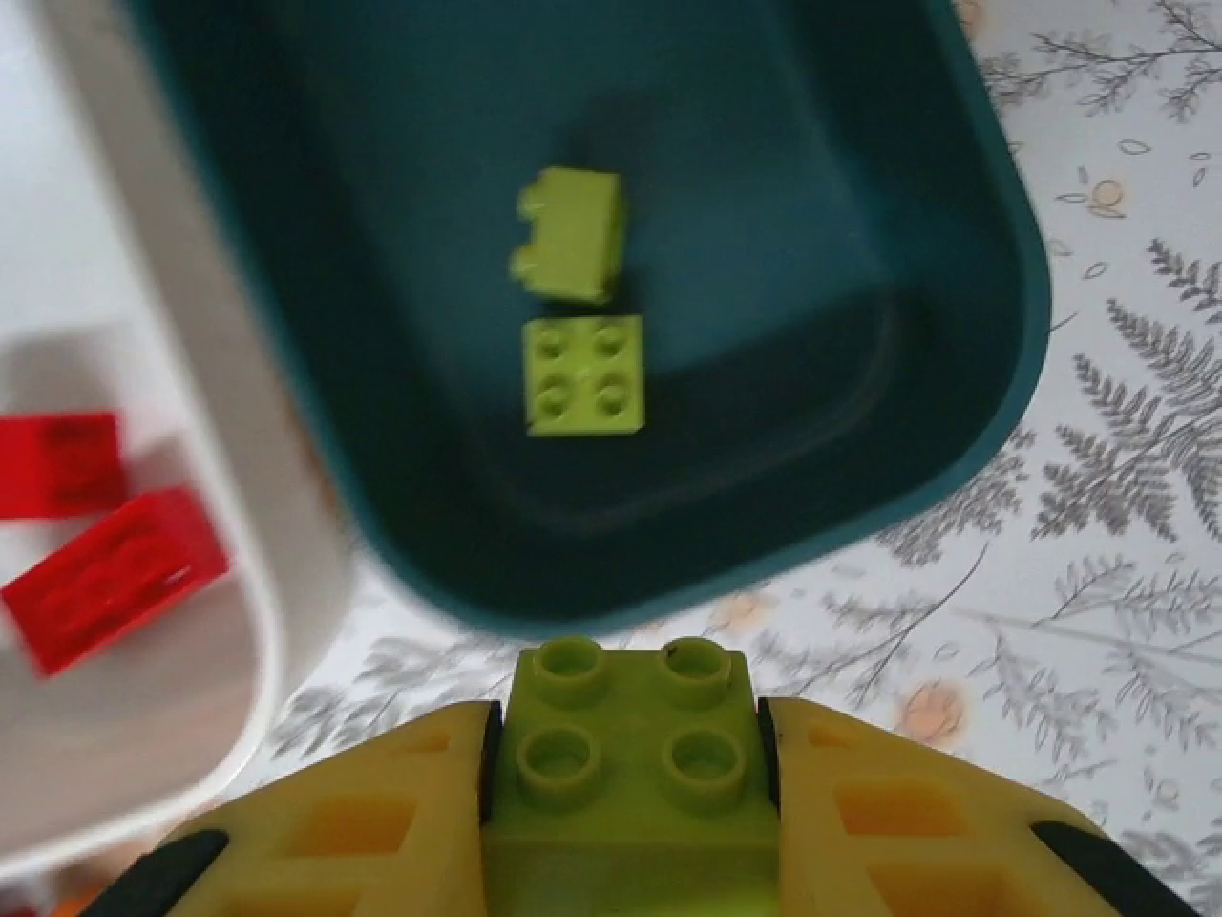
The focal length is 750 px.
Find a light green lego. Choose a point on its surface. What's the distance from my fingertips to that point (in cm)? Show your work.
Where the fingertips would meet: pixel (626, 742), depth ≈ 9.3 cm
Light green lego: pixel (583, 363), depth ≈ 20.8 cm
Ahead = object depth − fingertip depth = 20.8 − 9.3 = 11.5 cm
Right of the fingertips ≈ -1.0 cm
Down from the fingertips ≈ -6.2 cm
Distance = √(ahead² + right² + down²) = √(11.5² + (-1.0)² + (-6.2)²) = 13.1 cm
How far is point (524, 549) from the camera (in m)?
0.218
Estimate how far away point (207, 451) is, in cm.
17.4
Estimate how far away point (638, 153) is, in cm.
22.0
